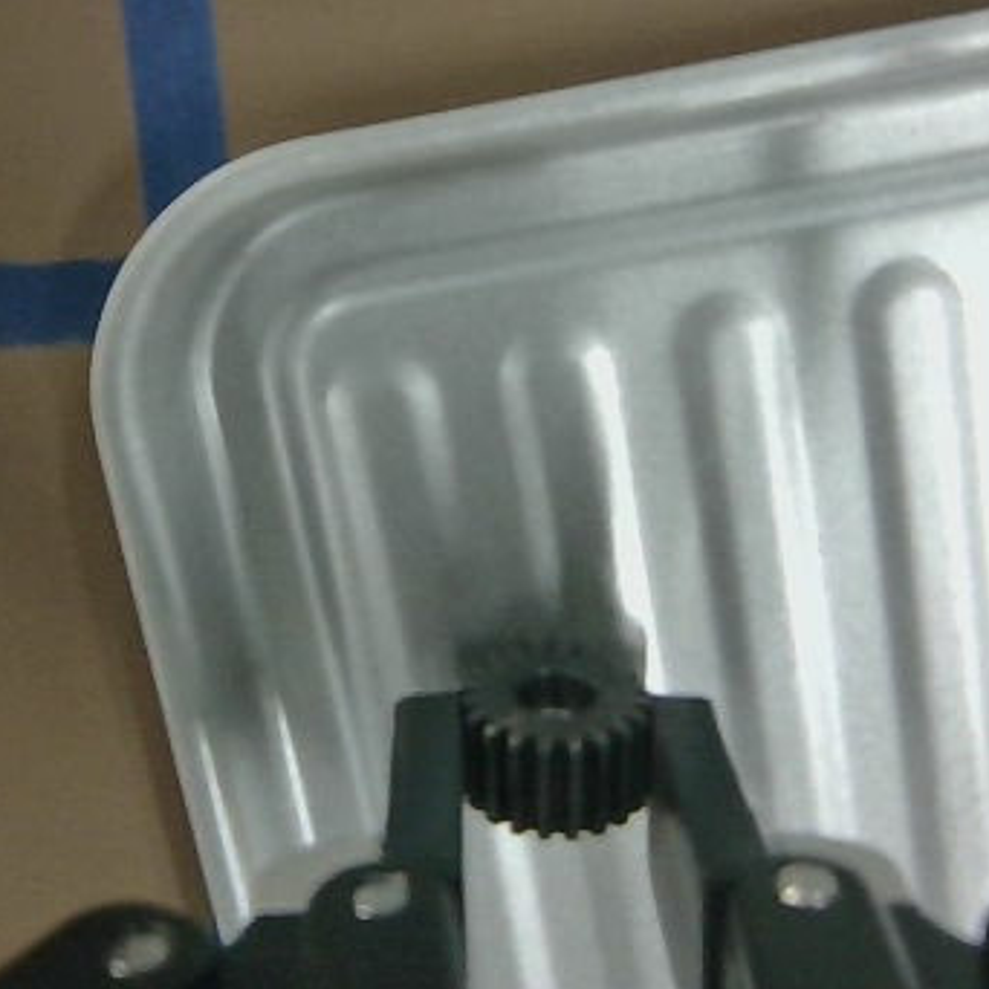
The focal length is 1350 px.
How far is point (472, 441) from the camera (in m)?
0.157
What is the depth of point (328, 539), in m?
0.159
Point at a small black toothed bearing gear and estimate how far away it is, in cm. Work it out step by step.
Location: (553, 709)
Edge pixels: (464, 738), (649, 738)
Size in pixels = 649 - 464 = 185 px
Real size ≈ 2.0 cm
Depth = focal length × real size / size in pixels = 1350 × 2.0 / 185 = 14.6 cm
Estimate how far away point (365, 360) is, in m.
0.155
